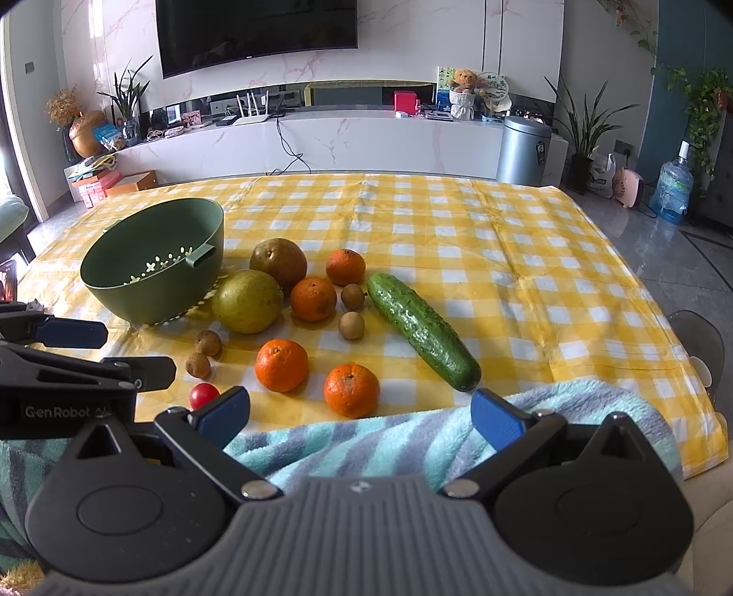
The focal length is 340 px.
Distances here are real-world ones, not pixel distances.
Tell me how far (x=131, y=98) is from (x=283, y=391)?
244.6 centimetres

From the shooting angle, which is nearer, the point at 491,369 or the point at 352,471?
the point at 352,471

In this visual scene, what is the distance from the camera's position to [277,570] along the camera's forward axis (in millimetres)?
37

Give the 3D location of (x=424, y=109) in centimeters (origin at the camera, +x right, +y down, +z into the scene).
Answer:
(35.8, -112.3, 168.0)

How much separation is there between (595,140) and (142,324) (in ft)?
7.289

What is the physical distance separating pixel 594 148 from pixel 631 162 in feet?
1.686

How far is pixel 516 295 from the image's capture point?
0.378 meters

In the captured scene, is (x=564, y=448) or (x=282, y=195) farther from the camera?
(x=282, y=195)

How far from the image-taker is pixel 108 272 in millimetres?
366

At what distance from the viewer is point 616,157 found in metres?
1.607

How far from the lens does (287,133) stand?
5.394 feet

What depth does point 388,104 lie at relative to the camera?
5.821 ft

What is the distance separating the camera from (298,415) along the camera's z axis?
0.891 feet

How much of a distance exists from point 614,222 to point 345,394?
1.922 m

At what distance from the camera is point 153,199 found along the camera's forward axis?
64.1 cm

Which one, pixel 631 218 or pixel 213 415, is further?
pixel 631 218

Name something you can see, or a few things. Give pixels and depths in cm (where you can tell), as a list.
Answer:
- cucumber [423, 331]: 29.6 cm
- cherry tomato [204, 395]
- TV cabinet [321, 138]: 165.9 cm
- yellow checked tablecloth [481, 239]: 47.1 cm
- water bottle [674, 184]
- striped blue towel [367, 440]: 18.0 cm

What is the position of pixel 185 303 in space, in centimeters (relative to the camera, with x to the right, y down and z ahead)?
(-19.2, -0.6, 34.1)
